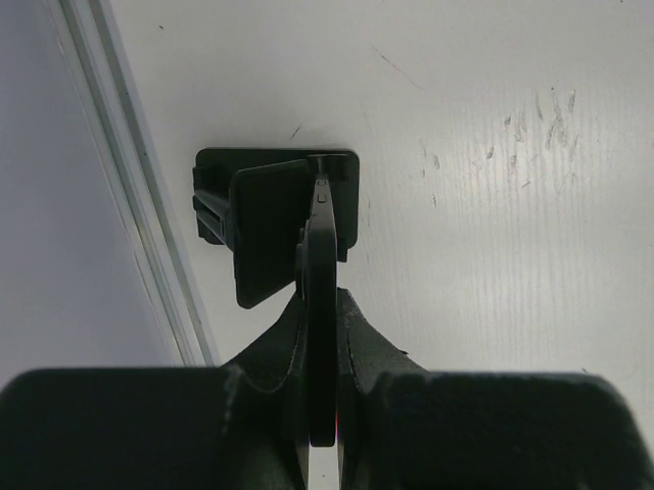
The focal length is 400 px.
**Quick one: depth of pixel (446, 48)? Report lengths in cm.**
25.2 cm.

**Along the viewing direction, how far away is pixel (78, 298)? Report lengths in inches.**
11.4 in.

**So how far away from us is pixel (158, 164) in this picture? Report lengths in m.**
0.299 m.

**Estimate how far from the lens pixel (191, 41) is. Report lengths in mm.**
265 mm.

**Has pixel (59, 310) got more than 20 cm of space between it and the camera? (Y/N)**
Y.

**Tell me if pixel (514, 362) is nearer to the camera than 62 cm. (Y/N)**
Y.

